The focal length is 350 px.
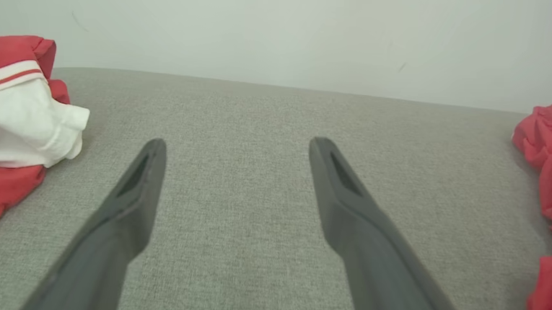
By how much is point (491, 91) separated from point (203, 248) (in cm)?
66.1

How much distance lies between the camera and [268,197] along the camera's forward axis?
271 millimetres

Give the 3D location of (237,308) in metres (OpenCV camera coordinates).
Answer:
(-0.023, 0.089, 0.201)

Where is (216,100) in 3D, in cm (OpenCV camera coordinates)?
(-7.1, -6.4, 40.0)

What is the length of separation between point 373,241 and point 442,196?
0.258 metres

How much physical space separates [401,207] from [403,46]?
1.417 ft

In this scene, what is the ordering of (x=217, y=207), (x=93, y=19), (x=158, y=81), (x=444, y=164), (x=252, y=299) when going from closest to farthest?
(x=252, y=299) → (x=217, y=207) → (x=444, y=164) → (x=158, y=81) → (x=93, y=19)

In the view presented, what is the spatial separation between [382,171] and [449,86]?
0.441 meters

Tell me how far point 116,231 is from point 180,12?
1.891 ft

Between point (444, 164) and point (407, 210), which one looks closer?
point (407, 210)

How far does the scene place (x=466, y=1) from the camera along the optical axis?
596mm

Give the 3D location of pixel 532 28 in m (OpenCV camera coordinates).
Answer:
(0.436, -0.217, 0.625)

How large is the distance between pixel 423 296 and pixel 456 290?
20.2 cm

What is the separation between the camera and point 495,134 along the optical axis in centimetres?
42.7

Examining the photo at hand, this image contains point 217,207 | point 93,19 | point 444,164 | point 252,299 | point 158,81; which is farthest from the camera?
point 93,19

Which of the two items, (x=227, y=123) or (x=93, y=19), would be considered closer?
(x=227, y=123)

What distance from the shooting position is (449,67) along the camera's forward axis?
0.654 m

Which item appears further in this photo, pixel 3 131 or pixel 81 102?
pixel 81 102

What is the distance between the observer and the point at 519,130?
1.314 ft

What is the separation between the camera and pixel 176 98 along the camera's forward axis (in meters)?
0.394

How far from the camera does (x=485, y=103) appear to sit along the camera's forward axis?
2.276 feet

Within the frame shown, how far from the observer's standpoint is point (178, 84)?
433 mm

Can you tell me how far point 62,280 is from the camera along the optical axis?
0.060 metres
